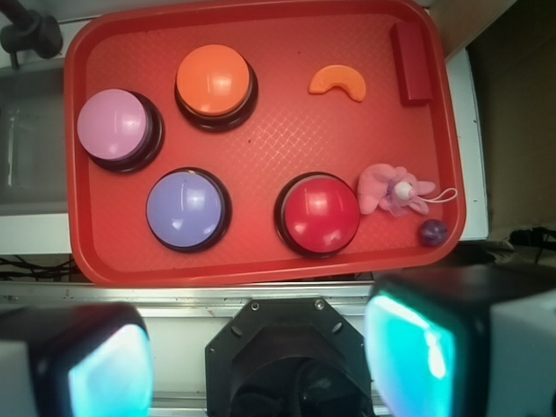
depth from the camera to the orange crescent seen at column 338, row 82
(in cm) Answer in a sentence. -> The depth is 32.4 cm.
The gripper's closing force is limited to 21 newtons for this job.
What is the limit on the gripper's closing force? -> The gripper's closing force is limited to 21 newtons.
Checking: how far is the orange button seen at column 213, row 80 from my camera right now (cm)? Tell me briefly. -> Roughly 29.1 cm from the viewpoint.
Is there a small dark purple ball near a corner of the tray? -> Yes, there is
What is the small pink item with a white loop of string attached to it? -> A soft, plush-like toy
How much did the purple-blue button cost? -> Can't tell from the photo
